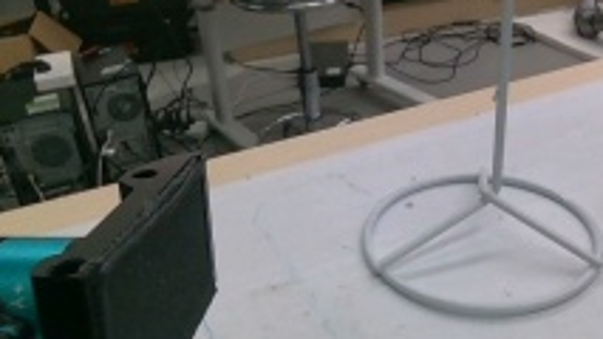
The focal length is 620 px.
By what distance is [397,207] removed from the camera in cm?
40.0

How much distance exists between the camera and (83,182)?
1.57 m

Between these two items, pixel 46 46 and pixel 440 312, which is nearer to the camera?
pixel 440 312

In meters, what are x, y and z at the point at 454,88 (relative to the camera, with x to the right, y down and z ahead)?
(0.587, -0.309, 2.297)

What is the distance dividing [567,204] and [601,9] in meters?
2.67

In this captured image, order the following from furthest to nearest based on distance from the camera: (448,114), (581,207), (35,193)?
1. (35,193)
2. (448,114)
3. (581,207)

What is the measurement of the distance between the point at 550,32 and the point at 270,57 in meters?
1.30

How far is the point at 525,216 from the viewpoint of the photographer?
341 mm

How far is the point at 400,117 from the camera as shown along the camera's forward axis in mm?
543

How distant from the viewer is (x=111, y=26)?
9.382 ft

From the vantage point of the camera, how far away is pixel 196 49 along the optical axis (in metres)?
2.97

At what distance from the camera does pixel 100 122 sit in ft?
5.71

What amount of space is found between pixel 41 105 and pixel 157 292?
1538mm

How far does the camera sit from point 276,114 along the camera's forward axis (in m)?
2.21

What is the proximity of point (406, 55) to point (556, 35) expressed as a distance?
70.1 cm

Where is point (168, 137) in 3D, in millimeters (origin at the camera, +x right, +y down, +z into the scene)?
(-433, -109, 2104)

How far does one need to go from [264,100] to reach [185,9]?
0.80m

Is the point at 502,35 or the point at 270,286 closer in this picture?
the point at 502,35

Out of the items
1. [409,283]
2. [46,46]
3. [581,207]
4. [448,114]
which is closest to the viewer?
[409,283]

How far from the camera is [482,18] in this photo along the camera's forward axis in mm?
3046

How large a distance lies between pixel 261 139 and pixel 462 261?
5.640ft

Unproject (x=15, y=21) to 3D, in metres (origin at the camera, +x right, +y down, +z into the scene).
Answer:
(-1.157, -0.610, 2.645)

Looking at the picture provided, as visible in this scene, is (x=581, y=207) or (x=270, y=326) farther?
(x=581, y=207)
